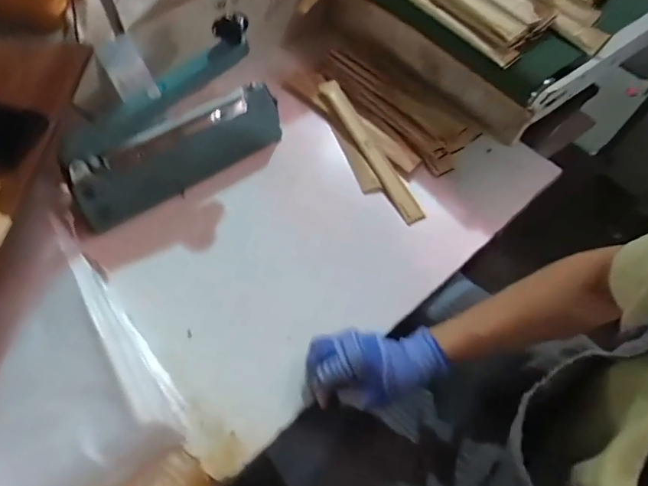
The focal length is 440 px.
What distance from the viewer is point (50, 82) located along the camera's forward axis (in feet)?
1.779

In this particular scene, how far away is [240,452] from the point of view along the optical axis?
490 millimetres

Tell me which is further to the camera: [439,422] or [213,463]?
[439,422]

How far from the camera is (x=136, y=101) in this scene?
20.92 inches

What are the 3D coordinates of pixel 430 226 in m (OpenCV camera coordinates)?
(0.147, -0.023, 0.619)

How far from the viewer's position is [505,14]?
1.888 ft

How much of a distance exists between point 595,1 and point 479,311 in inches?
19.62

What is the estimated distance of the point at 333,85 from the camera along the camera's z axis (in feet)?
2.303

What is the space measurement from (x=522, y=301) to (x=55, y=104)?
1.974 feet

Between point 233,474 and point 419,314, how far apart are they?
279 millimetres

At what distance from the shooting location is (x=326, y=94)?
27.67 inches

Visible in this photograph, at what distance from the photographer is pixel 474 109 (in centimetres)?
69.3

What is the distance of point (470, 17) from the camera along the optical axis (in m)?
0.594

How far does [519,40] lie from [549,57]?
50mm

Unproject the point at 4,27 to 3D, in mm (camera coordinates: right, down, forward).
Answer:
(-1270, -853, 1650)

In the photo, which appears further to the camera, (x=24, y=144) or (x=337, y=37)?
(x=337, y=37)

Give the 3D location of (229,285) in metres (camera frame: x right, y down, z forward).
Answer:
(-0.136, 0.059, 0.627)

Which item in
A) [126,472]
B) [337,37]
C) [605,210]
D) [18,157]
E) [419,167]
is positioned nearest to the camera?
[126,472]

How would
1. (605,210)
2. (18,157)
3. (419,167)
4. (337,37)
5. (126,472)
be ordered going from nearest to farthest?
1. (126,472)
2. (18,157)
3. (419,167)
4. (337,37)
5. (605,210)

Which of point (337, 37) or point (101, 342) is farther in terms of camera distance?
point (337, 37)

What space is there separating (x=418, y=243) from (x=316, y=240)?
0.470 feet

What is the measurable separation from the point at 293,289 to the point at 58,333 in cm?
30.4

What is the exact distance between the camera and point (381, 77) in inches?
27.71
